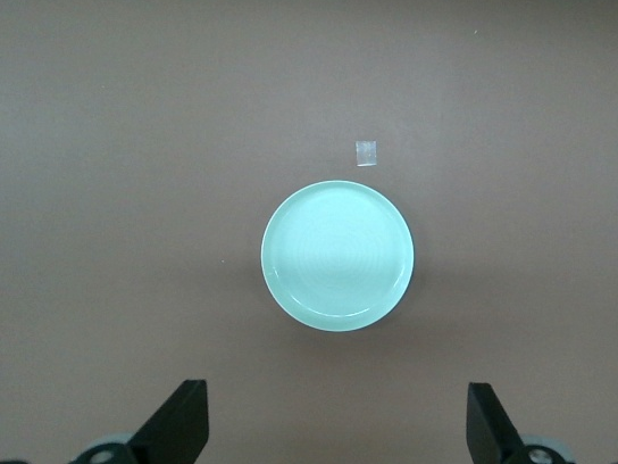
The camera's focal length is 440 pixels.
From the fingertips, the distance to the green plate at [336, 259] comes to 0.388 meters.
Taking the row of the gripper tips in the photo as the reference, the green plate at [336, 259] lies above it.
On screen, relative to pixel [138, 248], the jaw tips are lower.
